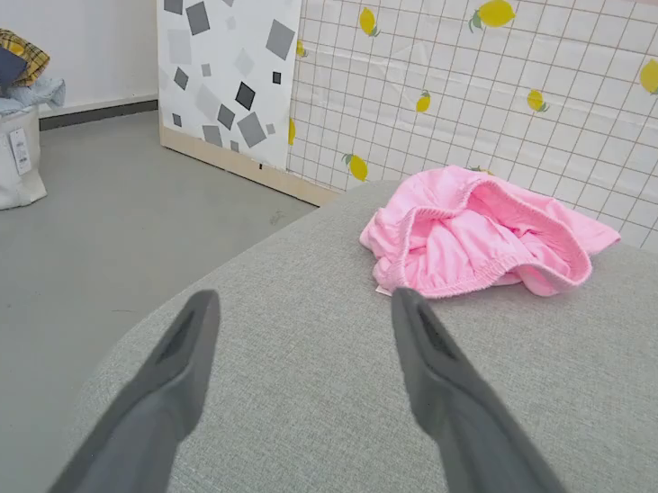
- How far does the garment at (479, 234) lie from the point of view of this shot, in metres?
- 0.363 metres, roughly.
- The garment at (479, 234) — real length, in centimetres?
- 23.2 centimetres, roughly.
